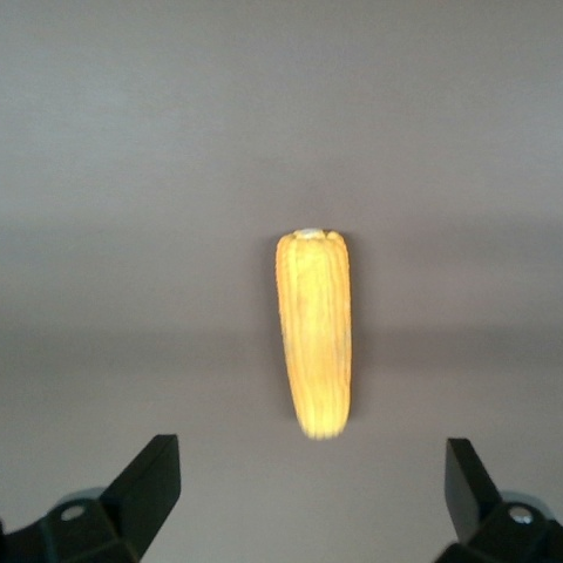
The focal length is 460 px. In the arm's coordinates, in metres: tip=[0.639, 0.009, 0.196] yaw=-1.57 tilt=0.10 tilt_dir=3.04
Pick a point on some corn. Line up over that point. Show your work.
Corn: pixel (314, 334)
Spot straight below the gripper: (330, 323)
Offset right in the image ~ -0.011 m
Offset up in the image ~ -0.008 m
Image right, in the arm's axes = (cos(yaw), sin(yaw)) = (cos(-1.57), sin(-1.57)) = (0.001, -1.000)
Image up, in the arm's axes = (-sin(yaw), cos(yaw)) = (1.000, 0.001)
Move = offset right * image right + offset up * image up = -0.011 * (0.001, -1.000) + (-0.008) * (1.000, 0.001) = (-0.008, 0.011) m
Goal = tip + move = (0.639, 0.009) + (-0.008, 0.011) = (0.631, 0.020) m
Distance to move = sqrt((-0.008)**2 + 0.011**2) = 0.014 m
Lined up before moving (within 0.02 m)? 0.014 < 0.02, so yes
